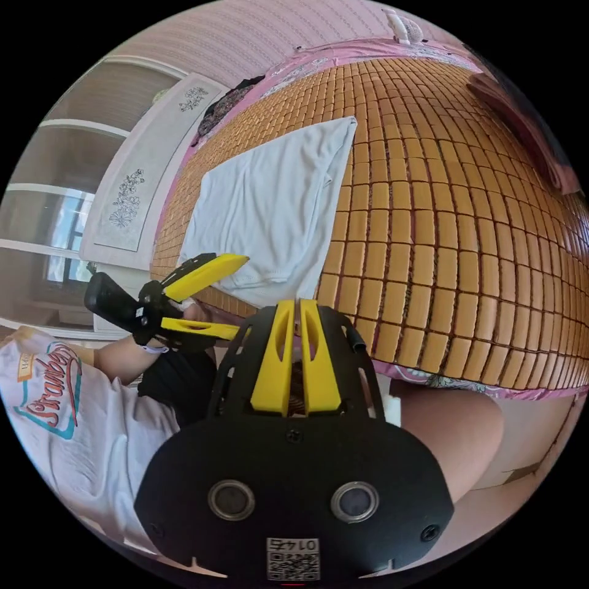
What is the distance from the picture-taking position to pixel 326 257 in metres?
0.189

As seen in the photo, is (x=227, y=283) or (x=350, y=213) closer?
(x=350, y=213)

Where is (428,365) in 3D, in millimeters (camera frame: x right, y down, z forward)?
(123, 60, 123)

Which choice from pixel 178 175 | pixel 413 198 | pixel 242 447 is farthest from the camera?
pixel 178 175

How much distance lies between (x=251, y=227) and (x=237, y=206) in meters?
0.082

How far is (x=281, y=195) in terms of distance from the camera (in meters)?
0.234

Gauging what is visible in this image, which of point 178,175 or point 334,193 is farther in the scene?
point 178,175

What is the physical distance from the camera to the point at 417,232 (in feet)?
0.439

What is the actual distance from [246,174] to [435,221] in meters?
0.355

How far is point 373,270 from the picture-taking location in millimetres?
158

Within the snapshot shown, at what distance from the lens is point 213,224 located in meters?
0.344

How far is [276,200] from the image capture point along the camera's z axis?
0.239 meters

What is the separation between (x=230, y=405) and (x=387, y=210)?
205mm

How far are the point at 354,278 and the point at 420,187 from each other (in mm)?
128

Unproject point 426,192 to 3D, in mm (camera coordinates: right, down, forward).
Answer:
(138, -111, 126)

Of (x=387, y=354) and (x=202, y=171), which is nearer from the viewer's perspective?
(x=387, y=354)

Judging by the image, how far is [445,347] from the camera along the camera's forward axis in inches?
4.49

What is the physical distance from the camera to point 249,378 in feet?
0.216

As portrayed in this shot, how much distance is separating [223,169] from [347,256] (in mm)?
457

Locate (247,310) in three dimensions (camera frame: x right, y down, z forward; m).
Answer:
(-0.073, 0.017, 0.258)

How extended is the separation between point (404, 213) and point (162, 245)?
0.935 meters

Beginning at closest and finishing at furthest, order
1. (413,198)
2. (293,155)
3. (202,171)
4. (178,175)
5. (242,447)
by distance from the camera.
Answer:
(242,447)
(413,198)
(293,155)
(202,171)
(178,175)

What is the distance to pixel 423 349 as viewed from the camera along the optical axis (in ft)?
0.415
